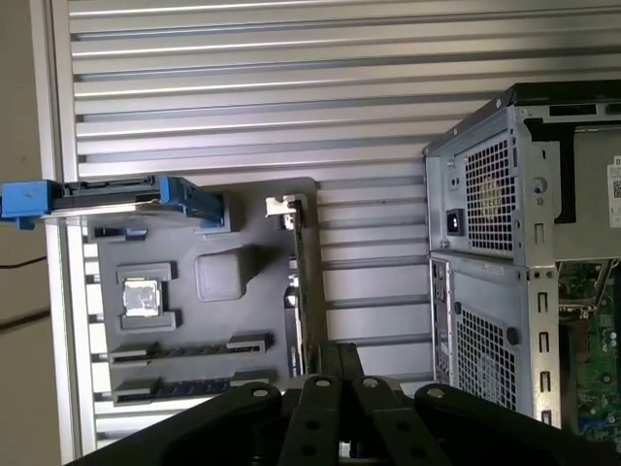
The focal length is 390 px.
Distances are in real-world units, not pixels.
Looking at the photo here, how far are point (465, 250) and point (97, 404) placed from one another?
15.12 inches

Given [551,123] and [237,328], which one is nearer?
[551,123]

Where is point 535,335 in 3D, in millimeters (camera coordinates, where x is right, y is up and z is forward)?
(124, -54, 210)

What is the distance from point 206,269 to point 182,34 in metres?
0.27

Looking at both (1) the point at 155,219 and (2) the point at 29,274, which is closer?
(1) the point at 155,219

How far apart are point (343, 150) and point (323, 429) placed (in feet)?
1.05

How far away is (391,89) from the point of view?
1.234 ft

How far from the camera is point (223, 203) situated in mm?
336

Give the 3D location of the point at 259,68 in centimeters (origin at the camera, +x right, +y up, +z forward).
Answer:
(-5.1, 16.6, 37.5)

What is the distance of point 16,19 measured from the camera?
3.671 feet

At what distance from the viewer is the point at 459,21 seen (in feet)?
1.23

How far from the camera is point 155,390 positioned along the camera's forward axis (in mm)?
360

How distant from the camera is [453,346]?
321 millimetres

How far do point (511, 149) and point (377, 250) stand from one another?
0.18 metres

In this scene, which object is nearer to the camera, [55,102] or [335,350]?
[335,350]

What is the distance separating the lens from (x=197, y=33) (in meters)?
0.37

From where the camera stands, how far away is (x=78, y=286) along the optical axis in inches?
14.89

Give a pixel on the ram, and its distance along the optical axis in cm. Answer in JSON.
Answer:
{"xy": [185, 388], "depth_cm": 36.7}
